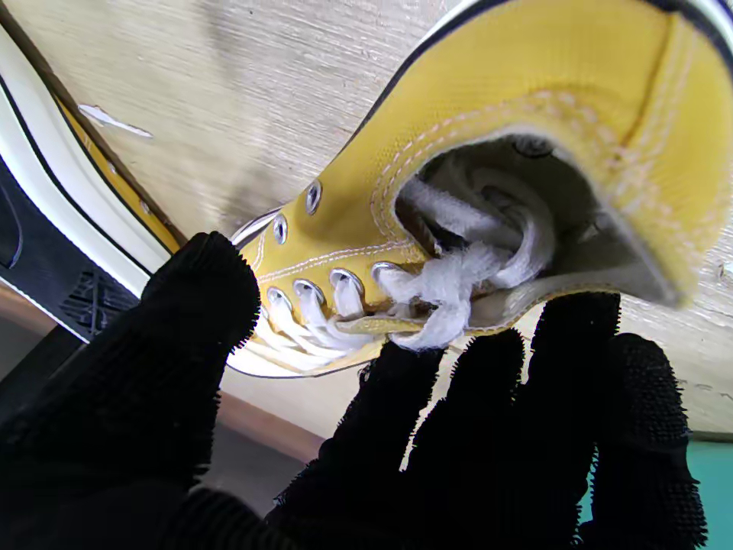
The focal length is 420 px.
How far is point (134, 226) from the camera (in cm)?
20.5
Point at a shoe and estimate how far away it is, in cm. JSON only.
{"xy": [79, 192], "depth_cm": 18.5}
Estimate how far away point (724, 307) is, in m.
0.132
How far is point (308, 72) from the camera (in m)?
0.128
